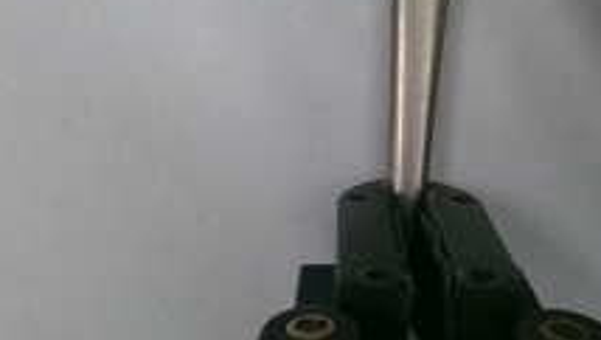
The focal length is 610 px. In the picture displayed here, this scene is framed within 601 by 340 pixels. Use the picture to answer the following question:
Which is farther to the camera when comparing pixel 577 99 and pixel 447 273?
pixel 577 99

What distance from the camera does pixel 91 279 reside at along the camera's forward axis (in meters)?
0.109

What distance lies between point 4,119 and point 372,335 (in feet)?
0.244

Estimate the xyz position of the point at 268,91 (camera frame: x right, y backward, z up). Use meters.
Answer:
(-0.005, -0.104, 0.013)

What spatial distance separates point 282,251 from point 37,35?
5.5 cm

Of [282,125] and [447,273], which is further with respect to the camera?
[282,125]

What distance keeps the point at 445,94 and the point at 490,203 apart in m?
0.021

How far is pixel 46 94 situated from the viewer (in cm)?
10.6

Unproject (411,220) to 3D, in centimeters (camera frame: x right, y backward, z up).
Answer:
(1.6, -8.7, -0.7)

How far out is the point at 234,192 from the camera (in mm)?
106

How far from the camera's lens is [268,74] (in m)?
0.103

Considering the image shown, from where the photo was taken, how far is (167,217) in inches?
4.22

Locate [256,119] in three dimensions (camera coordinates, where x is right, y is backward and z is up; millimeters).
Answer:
(-7, -104, 8)

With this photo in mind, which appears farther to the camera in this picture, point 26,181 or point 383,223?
point 26,181

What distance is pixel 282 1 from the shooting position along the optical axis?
0.335 feet

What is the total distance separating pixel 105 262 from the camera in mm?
109

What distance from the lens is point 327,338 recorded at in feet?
0.218

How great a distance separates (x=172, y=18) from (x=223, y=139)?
22mm

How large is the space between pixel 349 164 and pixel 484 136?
0.023 m

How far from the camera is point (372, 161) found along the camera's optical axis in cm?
9.6
